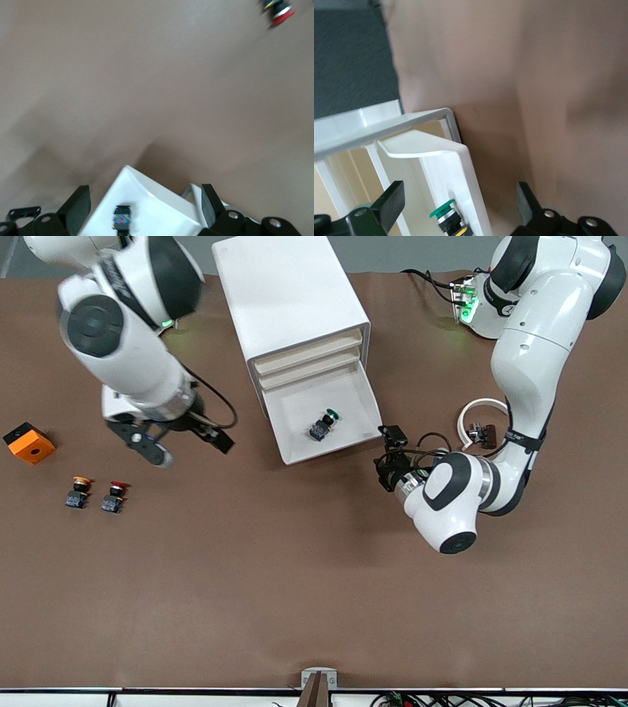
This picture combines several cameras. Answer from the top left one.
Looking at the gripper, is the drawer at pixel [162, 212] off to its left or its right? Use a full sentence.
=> Relative to my fingers, the drawer at pixel [162, 212] is on my right.
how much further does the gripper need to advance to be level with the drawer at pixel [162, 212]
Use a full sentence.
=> In the pointing direction, the distance still to close between the jaws and the drawer at pixel [162, 212] is 9.9 inches.
